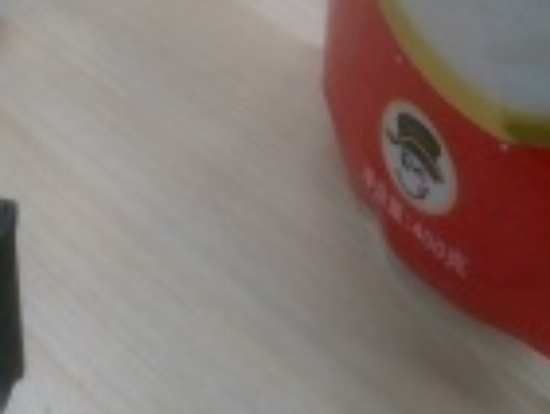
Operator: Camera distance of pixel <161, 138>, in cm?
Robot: 21.0
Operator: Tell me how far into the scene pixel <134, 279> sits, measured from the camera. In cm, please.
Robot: 18.0
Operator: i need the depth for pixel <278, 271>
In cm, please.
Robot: 18.5
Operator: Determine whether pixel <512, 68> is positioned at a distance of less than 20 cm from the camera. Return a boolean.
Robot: true
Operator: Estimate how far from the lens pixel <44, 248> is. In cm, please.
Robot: 18.4
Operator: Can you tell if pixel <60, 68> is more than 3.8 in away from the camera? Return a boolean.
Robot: true
